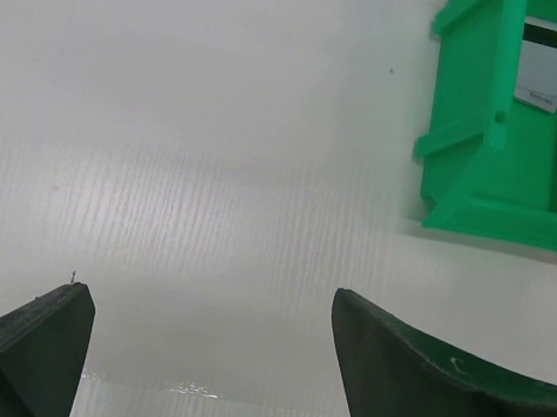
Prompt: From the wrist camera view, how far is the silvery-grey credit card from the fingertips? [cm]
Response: My estimate: 32.3cm.

